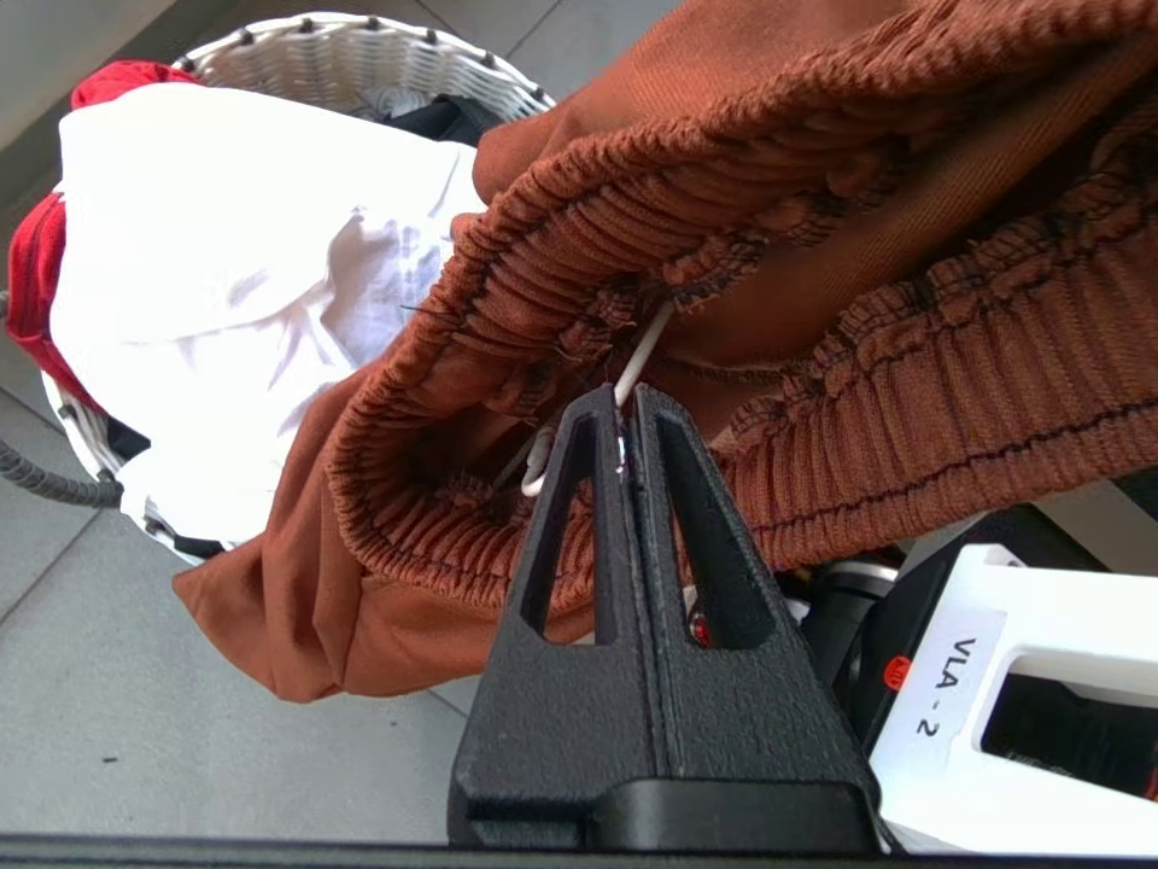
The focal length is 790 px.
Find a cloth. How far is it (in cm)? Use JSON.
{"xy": [259, 245], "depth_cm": 39.3}
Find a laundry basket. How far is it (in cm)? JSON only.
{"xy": [314, 58], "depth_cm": 47.6}
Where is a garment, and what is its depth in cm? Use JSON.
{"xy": [35, 257], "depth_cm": 40.9}
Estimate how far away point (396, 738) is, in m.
0.810
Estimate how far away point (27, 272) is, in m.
0.411
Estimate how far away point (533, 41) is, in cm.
100.5
